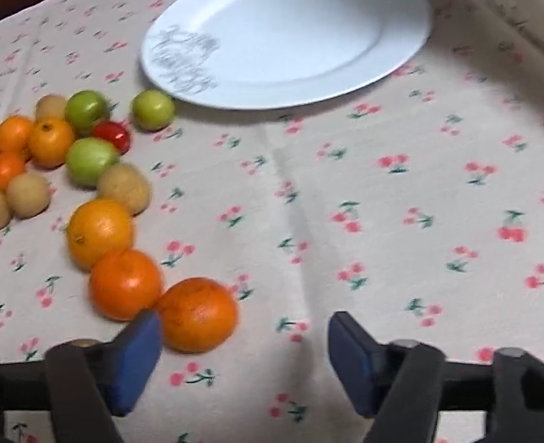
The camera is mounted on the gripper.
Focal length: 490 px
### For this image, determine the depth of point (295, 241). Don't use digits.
twenty-two centimetres

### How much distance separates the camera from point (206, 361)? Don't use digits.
nineteen centimetres

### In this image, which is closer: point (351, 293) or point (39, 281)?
point (351, 293)

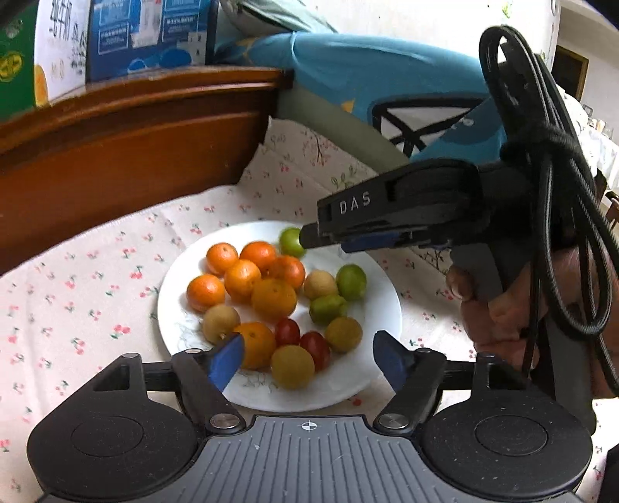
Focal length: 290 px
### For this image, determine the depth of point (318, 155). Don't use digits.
thirty-one centimetres

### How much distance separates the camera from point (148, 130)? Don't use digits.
twenty-seven centimetres

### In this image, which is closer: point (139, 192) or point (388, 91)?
point (388, 91)

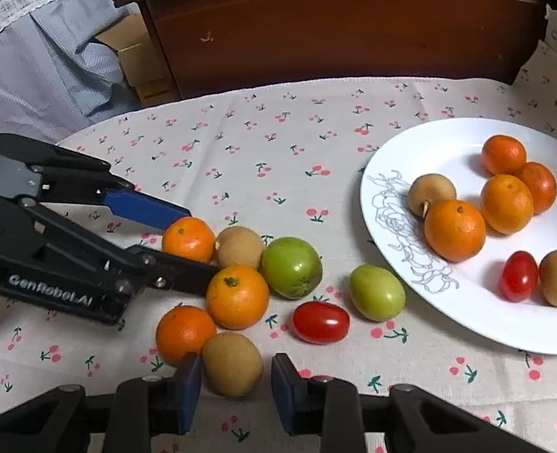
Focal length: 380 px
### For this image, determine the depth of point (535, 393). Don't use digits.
thirteen centimetres

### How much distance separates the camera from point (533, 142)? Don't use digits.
twenty-five centimetres

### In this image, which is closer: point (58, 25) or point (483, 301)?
point (483, 301)

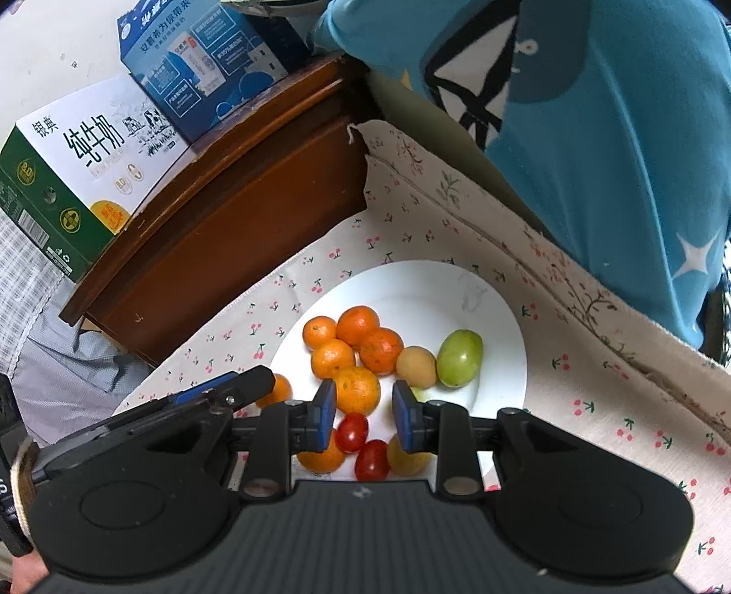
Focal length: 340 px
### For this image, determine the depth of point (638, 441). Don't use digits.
thirteen centimetres

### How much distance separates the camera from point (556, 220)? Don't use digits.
twelve centimetres

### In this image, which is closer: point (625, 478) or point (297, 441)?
point (625, 478)

